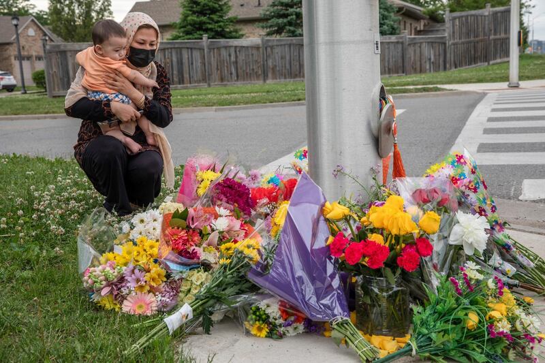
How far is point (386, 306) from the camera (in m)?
2.568
